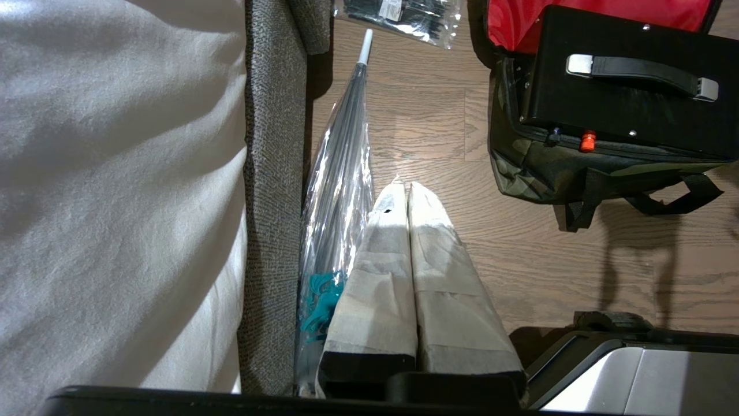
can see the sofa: true
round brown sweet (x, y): can't see any round brown sweet
